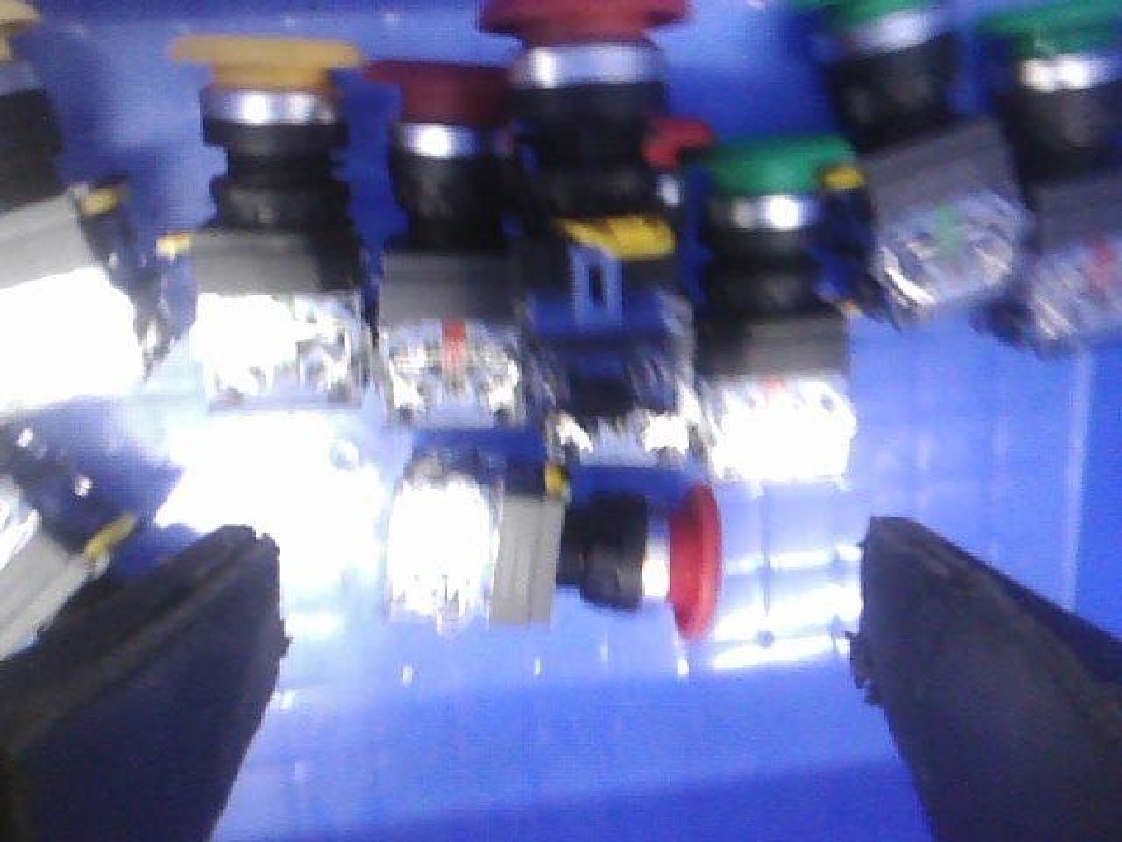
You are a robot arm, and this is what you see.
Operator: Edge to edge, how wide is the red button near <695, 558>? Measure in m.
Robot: roughly 0.012 metres
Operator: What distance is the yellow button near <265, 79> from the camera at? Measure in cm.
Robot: roughly 16.0 centimetres
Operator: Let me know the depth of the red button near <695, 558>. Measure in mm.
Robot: roughly 199 millimetres
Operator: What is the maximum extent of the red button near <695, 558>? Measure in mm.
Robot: roughly 36 millimetres
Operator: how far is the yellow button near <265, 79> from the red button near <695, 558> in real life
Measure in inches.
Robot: roughly 5.3 inches
